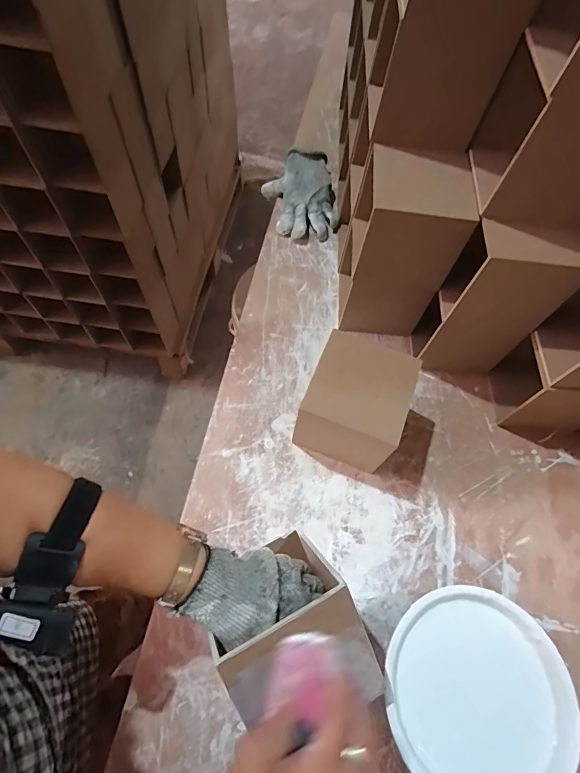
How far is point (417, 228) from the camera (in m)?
0.47
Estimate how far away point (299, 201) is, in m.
0.68
